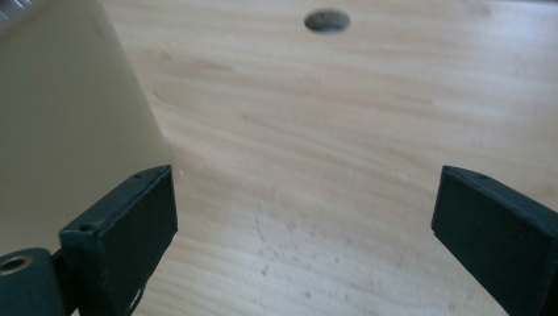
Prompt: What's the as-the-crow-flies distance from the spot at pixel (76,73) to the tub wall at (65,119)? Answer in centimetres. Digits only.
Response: 2.2

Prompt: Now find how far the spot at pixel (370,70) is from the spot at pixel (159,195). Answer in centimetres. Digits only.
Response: 22.8

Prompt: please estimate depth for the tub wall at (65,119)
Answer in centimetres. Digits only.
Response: 13.0

